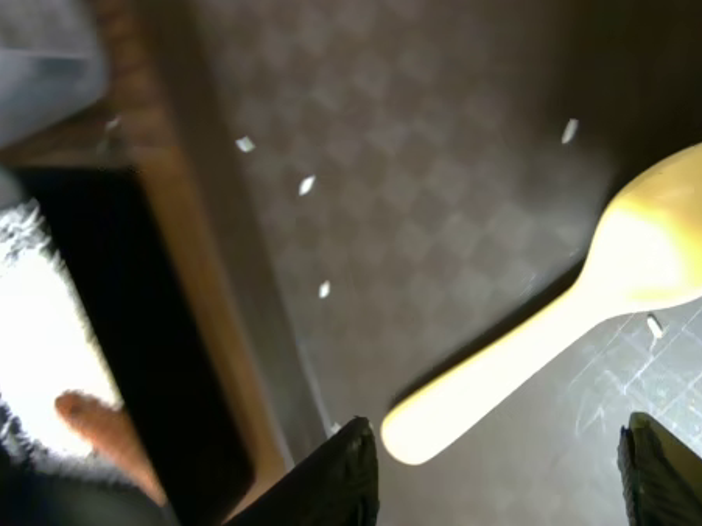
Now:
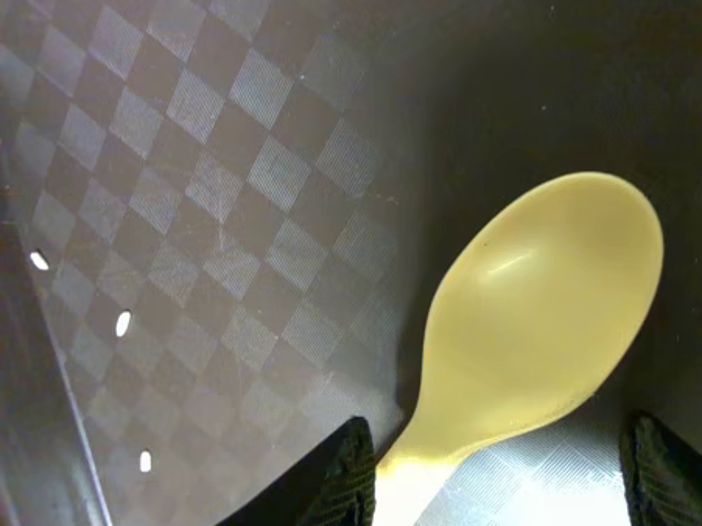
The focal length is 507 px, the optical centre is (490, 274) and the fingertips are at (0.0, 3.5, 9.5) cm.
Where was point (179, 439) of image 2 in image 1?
[350, 269]
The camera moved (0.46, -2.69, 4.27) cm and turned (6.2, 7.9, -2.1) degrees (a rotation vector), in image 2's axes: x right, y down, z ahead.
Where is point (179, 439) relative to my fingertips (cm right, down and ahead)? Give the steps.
Same point in image 1: (350, 269)
Lens distortion: small
With the camera's turn undone = (350, 269) rotated by (-6.2, -7.9, 2.1) degrees = (270, 318)
Shift in y = 318 - 439 = -121 px
Pixels from centre = 318 - 274 = 44 px
Depth = (focal length * move down - pixels from centre * move ahead) / shift = (507 * (-2.69) - 44 * 4.27) / (-121) = (-1363.83 - 187.88) / (-121) = -1551.71 / (-121) = 12.8 cm
Right of the camera = (x - centre x) * depth / focal length = (179 - 490) * 12.8 / 507 = -7.9 cm
Down from the camera = (y - centre y) * depth / focal length = (439 - 274) * 12.8 / 507 = 4.2 cm
From the fingertips = (right, down, depth) - fingertips = (-7.9, 4.2, 12.8) - (0.0, 3.5, 9.5) = (-7.9, 0.7, 3.3) cm
Between the fingers? no
